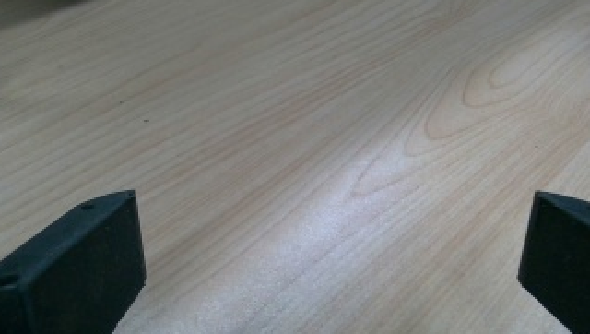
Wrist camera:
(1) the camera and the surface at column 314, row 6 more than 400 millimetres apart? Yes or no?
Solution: no
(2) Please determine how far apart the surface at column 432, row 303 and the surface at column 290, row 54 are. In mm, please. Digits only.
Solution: 125
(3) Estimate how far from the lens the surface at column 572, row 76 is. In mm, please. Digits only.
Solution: 177
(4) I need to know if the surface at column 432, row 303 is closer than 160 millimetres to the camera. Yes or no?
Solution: yes
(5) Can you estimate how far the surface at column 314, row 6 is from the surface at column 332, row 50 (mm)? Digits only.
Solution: 44
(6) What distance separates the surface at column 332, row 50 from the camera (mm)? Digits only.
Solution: 190
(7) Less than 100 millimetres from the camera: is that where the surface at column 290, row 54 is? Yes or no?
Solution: no
